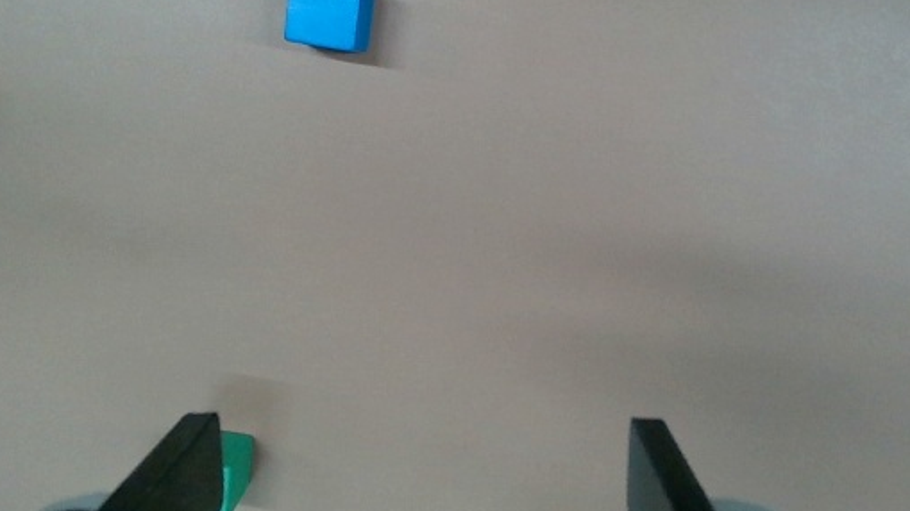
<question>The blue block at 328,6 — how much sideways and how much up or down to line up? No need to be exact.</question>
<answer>Left: 0.09 m, then up: 0.14 m</answer>
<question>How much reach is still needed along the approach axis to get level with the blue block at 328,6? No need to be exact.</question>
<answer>0.33 m</answer>
